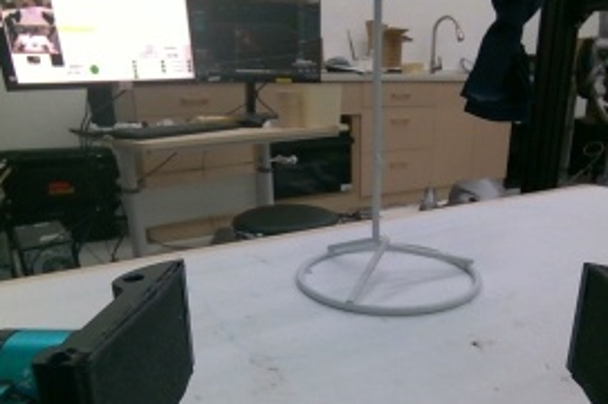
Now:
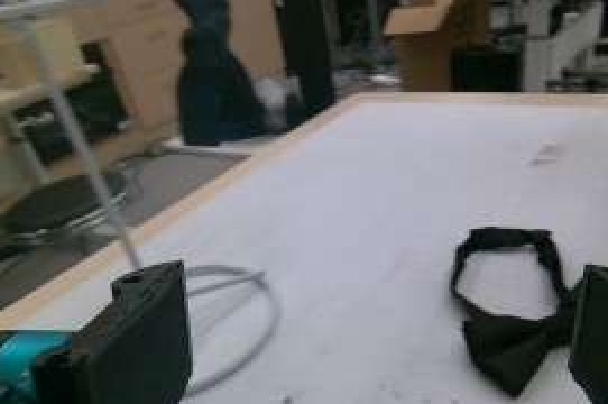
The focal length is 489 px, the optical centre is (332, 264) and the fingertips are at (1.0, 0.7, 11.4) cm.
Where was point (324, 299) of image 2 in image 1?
[528, 294]
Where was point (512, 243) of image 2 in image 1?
out of view
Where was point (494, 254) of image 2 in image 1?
out of view
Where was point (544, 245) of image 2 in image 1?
out of view
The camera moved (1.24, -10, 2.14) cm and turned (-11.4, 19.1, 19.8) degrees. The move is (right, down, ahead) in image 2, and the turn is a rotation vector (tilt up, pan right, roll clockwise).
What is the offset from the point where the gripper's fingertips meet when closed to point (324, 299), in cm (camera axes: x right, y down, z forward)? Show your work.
In image 1: (528, 294)
Lens distortion: small
With the camera's turn undone = (528, 294) rotated by (11.4, -19.1, -19.8) degrees = (342, 161)
Parallax in y = 161 - 299 = -138 px
Pixels from centre = 161 - 264 = -103 px
Depth = (focal length * move down - pixels from centre * move ahead) / parallax = (489 * (-10) - (-103) * 2.14) / (-138) = (-4890 - (-220.42)) / (-138) = -4669.58 / (-138) = 33.8 cm
Right of the camera = (x - centre x) * depth / focal length = (324 - 332) * 33.8 / 489 = -0.6 cm
Down from the camera = (y - centre y) * depth / focal length = (299 - 264) * 33.8 / 489 = 2.4 cm
Offset = (right, down, depth) - fingertips = (-0.6, 2.4, 33.8) - (1.0, 0.7, 11.4) = (-1.6, 1.7, 22.4) cm
Between the fingers? no
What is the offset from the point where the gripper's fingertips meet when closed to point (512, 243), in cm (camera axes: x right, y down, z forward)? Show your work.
In image 1: out of view, so can't triangulate
Depth ~ 34.6 cm
Right of the camera = (x - centre x) * depth / focal length = (512 - 332) * 34.6 / 489 = 12.7 cm
Down from the camera = (y - centre y) * depth / focal length = (243 - 264) * 34.6 / 489 = -1.5 cm
Offset = (right, down, depth) - fingertips = (12.7, -1.5, 34.6) - (1.0, 0.7, 11.4) = (11.7, -2.2, 23.2) cm
Between the fingers? no
